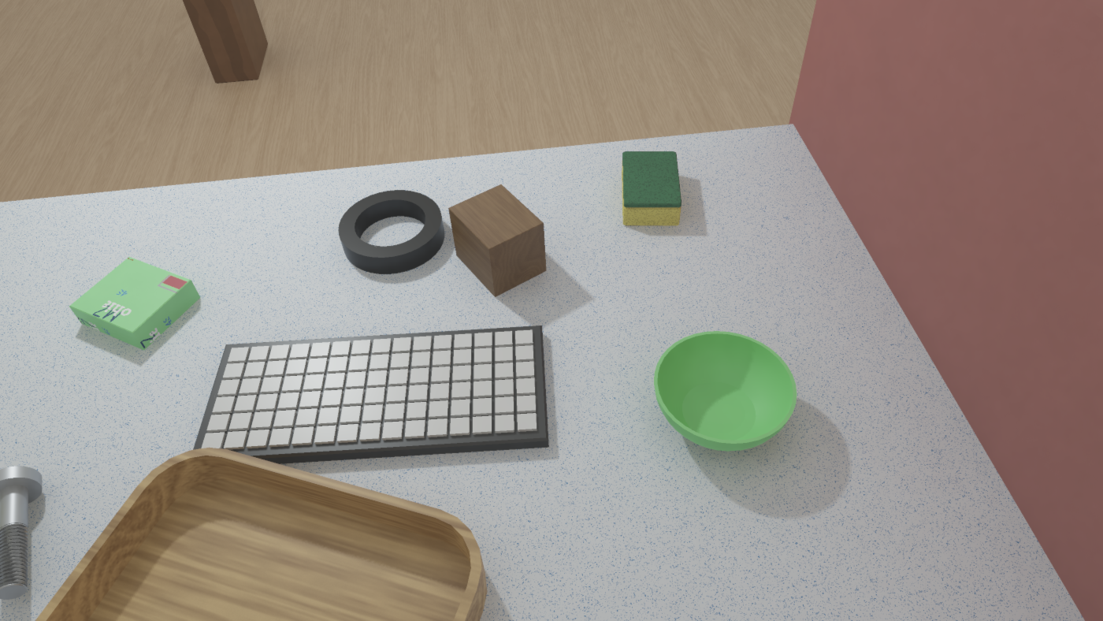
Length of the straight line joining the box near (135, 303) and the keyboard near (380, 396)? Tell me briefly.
Roughly 279 millimetres.
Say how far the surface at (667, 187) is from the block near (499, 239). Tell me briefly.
Somewhere around 212 millimetres.
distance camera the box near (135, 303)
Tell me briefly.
It's about 751 millimetres away.
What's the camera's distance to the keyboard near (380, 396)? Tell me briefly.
Around 676 millimetres.
